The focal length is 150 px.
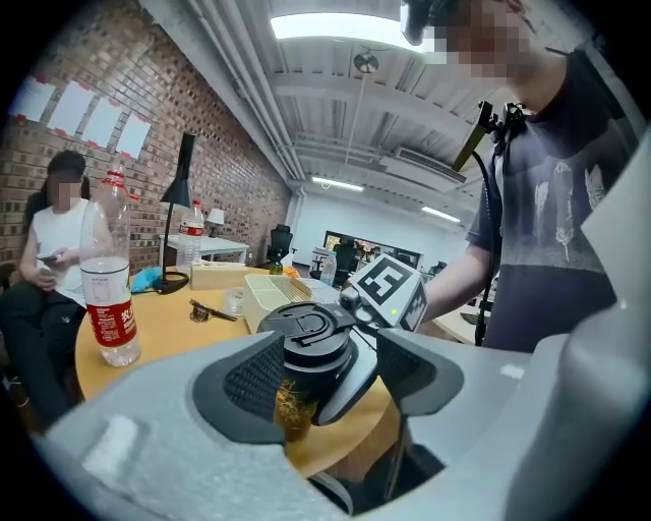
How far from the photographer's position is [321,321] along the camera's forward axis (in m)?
0.128

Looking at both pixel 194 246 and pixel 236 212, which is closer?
pixel 194 246

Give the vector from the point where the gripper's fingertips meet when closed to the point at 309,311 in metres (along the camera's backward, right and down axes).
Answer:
(-0.029, -0.024, -0.002)

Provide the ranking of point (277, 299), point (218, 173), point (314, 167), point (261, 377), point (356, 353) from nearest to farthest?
point (261, 377), point (356, 353), point (277, 299), point (218, 173), point (314, 167)

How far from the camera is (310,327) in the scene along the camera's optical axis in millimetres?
119

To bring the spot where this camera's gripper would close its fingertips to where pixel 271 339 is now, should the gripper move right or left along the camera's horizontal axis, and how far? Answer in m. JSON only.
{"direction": "left", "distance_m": 0.039}

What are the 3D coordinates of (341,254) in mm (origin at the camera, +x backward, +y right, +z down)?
(-2819, 261, -49)

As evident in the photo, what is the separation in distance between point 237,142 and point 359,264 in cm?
361.5

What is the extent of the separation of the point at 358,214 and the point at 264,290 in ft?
15.553

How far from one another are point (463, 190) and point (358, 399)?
4.641 m

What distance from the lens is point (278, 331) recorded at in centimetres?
8.7

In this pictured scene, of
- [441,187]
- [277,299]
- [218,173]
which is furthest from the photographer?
[441,187]

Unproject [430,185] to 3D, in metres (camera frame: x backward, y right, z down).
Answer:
(-2.715, 2.189, -1.522)

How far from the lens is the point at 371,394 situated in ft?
0.792

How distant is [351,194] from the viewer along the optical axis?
443.7 centimetres

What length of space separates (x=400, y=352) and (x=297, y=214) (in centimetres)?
503.5

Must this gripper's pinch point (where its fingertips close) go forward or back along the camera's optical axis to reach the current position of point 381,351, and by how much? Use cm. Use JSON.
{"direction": "back", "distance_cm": 3.0}

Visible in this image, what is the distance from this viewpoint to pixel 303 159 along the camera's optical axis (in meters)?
3.348

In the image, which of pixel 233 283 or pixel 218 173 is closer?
pixel 233 283

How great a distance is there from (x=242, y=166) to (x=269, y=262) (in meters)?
2.585

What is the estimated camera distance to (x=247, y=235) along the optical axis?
9.460 ft

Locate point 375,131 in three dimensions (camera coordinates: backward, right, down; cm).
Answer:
(-212.7, 83.1, -215.3)

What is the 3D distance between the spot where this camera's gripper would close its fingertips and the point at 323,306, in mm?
37

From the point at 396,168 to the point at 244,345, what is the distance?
334.0 cm

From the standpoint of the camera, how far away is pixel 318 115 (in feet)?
6.563

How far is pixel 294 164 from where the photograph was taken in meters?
3.275

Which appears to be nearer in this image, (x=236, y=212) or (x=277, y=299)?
(x=277, y=299)
